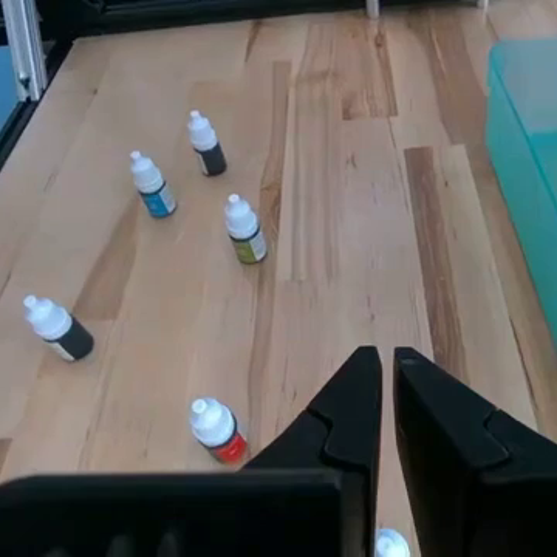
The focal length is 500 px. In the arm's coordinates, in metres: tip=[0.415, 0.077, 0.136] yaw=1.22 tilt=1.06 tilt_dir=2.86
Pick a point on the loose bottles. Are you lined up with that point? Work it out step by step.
Loose bottles: at (248, 232)
Spot straight below the gripper: (410, 532)
Error right in the image ≈ -0.080 m
Error up in the image ≈ 0.154 m
Image right, in the arm's axes = (cos(yaw), sin(yaw)) = (cos(1.22), sin(1.22)) = (0.344, 0.939)
Image up, in the arm's axes = (-sin(yaw), cos(yaw)) = (-0.939, 0.344)
Move = error right · image right + error up · image up = -0.080 · (0.344, 0.939) + 0.154 · (-0.939, 0.344) = (-0.172, -0.022) m
New position = tip + move = (0.415, 0.077) + (-0.172, -0.022) = (0.243, 0.055) m
Length of the move = √((-0.172)² + (-0.022)²) = 0.173 m
Lined up (within 0.02 m)? 0.173 ≥ 0.02, so no
